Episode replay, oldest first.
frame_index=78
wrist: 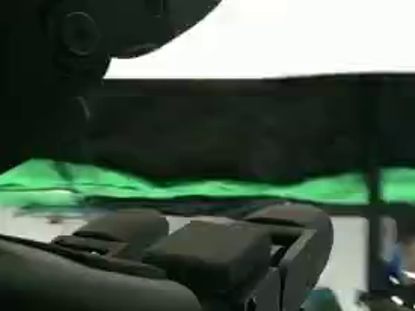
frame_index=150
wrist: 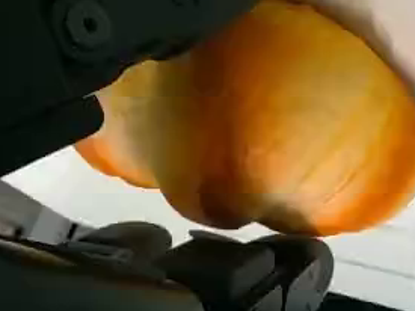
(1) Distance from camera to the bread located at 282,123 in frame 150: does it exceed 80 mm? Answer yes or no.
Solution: Yes
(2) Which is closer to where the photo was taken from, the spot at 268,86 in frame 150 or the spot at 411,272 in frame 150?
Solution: spot at 268,86 in frame 150
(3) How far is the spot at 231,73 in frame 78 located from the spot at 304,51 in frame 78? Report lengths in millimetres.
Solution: 97
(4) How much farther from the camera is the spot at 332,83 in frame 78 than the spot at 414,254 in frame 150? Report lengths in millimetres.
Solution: 622
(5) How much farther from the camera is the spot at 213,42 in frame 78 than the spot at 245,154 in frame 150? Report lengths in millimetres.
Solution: 361
